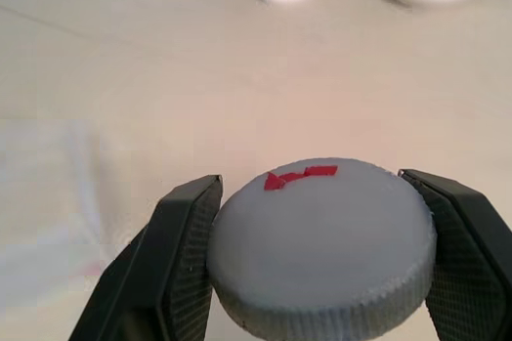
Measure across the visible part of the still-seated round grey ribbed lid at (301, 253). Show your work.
Real size ≈ 4.4 cm
Opposite edges: (208, 253), (434, 253)
Size in pixels = 434 − 208 = 226 px
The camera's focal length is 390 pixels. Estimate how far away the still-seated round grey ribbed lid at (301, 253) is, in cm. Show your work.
Distance = focal length × real size / size in pixels = 390 × 4.4 / 226 = 7.6 cm
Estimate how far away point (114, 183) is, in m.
0.25
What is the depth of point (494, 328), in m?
0.06
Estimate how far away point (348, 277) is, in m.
0.07
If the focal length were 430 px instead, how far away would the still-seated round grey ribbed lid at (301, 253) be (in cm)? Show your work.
Distance = focal length × real size / size in pixels = 430 × 4.4 / 226 = 8.4 cm
